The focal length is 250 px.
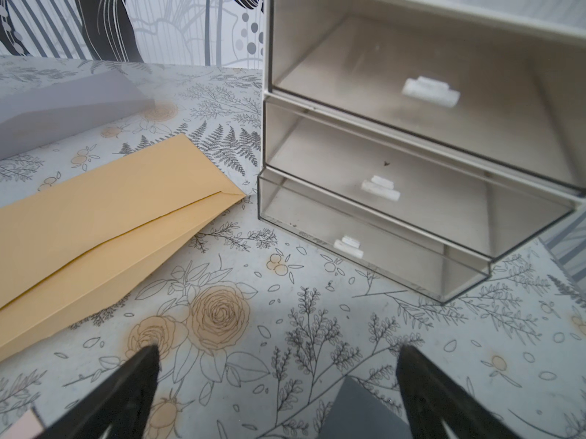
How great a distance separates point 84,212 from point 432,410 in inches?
9.57

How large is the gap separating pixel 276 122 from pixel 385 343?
144 millimetres

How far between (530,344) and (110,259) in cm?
29.0

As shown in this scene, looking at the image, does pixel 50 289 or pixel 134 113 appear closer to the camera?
pixel 50 289

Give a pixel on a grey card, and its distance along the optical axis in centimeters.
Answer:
(360, 411), 13.7 centimeters

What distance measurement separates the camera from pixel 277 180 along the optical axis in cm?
17.0

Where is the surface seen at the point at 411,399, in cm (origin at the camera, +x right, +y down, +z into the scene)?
(4.1, 5.9, 8.9)

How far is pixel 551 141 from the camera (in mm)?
98

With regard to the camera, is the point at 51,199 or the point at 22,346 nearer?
the point at 22,346

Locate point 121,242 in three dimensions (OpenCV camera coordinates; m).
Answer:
(-0.128, 0.016, 0.175)

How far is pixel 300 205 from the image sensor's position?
17.5 cm

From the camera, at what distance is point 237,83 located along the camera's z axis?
335mm

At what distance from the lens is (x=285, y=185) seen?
0.170m

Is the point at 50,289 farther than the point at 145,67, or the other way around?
the point at 145,67

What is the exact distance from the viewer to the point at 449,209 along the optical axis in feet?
0.431

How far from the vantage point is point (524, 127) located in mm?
99

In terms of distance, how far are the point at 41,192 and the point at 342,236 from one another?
0.247m

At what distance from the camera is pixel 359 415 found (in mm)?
136
